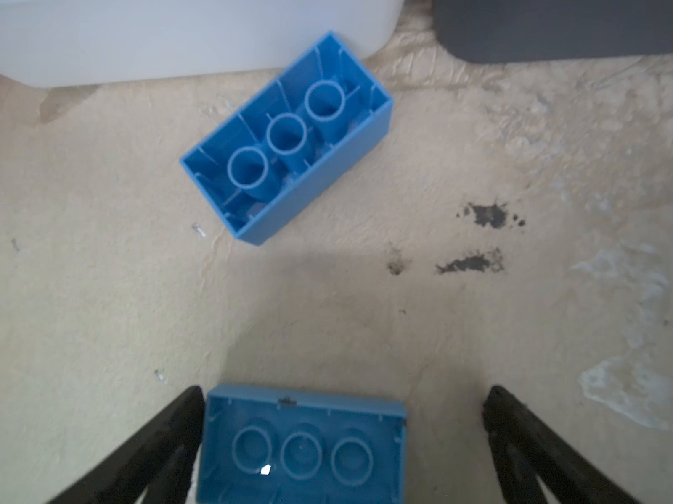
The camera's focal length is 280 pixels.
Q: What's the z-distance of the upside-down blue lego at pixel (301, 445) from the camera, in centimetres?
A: 9 cm
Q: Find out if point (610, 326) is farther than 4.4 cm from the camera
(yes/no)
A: yes
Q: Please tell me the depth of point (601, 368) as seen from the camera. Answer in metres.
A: 0.09 m
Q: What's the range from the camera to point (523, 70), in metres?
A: 0.11 m
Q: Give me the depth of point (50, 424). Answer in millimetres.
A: 111 mm
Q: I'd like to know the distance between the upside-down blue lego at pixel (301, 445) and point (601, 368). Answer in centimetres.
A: 10 cm
